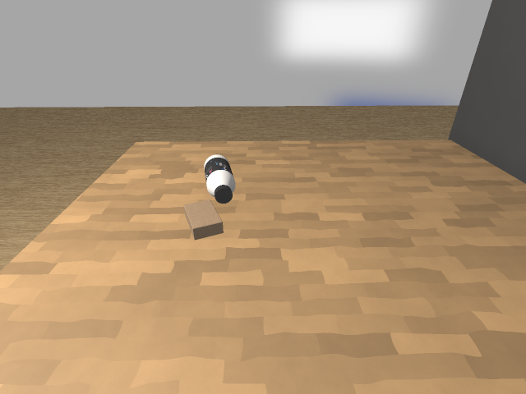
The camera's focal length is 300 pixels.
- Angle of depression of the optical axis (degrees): 30
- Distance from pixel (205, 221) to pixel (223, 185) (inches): 3.3
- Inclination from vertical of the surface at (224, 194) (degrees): 0
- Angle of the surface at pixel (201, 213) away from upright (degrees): 90
